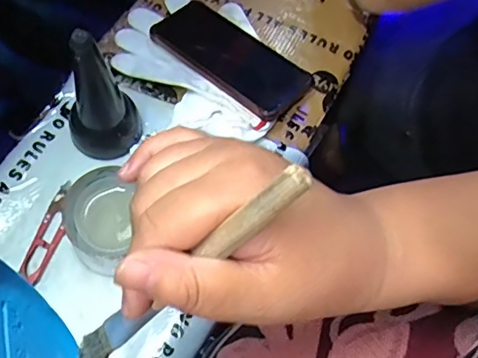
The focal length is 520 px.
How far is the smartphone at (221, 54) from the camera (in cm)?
54.1
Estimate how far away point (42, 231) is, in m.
0.466
